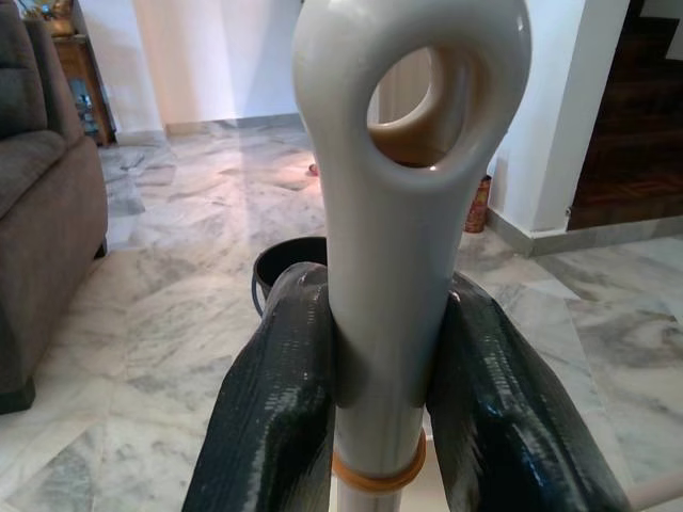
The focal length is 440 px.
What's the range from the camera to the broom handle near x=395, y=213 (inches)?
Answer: Roughly 2.4 inches from the viewpoint.
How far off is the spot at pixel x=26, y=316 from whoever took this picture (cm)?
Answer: About 96.4 centimetres.
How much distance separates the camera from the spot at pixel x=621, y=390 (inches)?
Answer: About 41.3 inches from the camera.
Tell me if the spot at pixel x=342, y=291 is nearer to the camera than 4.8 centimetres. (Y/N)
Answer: N.
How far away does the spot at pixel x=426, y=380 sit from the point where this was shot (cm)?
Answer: 8.2 centimetres or so.
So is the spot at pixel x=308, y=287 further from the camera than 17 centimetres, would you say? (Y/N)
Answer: N.
